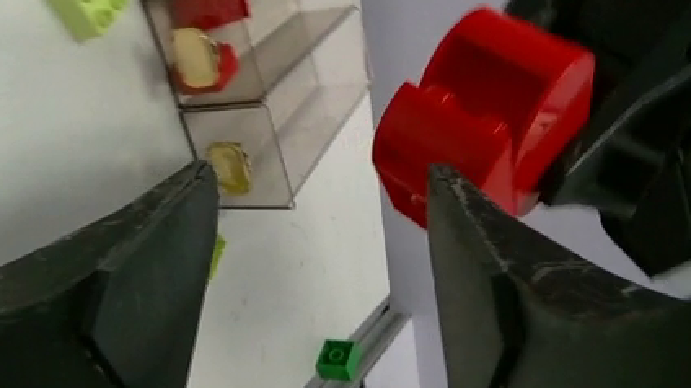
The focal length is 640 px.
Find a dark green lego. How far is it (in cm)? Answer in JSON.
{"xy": [336, 361], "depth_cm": 59.4}
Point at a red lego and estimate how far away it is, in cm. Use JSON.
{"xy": [486, 116], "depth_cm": 15.7}
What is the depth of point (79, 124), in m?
0.35
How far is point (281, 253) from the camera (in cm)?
54.8
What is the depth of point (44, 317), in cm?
6.5
